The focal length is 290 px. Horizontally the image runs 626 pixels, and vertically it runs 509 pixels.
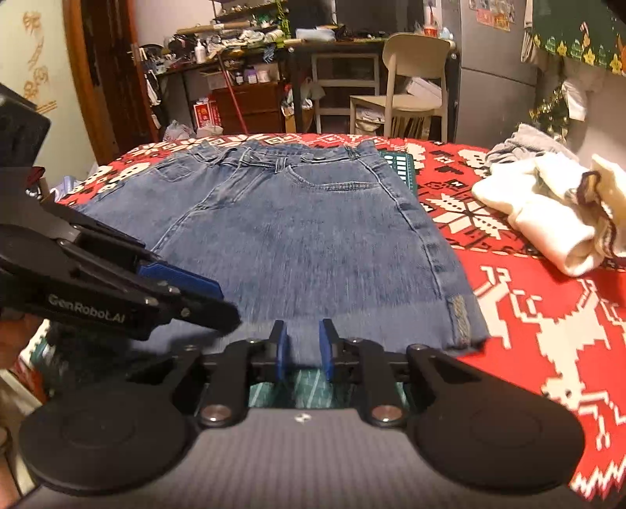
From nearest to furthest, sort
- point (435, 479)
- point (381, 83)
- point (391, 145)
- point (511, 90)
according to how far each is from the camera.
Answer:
point (435, 479) < point (391, 145) < point (511, 90) < point (381, 83)

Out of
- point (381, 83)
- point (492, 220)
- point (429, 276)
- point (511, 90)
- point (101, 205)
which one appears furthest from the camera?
point (381, 83)

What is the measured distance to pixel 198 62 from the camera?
1.65 meters

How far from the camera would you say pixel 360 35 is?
151.6cm

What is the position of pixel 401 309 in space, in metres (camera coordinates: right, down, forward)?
(0.064, 0.033, 0.179)

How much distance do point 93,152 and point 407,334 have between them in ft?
6.90

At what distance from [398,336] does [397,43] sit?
1104mm

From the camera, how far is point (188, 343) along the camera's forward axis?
17.4 cm

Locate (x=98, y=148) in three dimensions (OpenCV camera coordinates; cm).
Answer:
(-136.3, -73.3, 149.6)

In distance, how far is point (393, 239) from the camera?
9.11 inches

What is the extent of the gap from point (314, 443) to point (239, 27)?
2.33 metres

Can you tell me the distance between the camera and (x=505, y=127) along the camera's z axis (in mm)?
1266

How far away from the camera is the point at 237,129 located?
1.89 metres

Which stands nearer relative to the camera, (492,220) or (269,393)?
(269,393)

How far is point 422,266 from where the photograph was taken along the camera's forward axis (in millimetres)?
204

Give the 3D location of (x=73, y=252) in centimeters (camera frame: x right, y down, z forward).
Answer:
(-11.2, -0.3, 11.0)

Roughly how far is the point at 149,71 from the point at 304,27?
1.19m

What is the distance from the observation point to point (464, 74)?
3.825ft

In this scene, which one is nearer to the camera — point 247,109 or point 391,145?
point 391,145

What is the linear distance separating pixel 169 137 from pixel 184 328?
7.503ft

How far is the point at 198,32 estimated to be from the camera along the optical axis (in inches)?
63.16

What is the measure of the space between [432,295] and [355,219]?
4.18 inches

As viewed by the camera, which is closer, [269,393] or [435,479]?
[435,479]
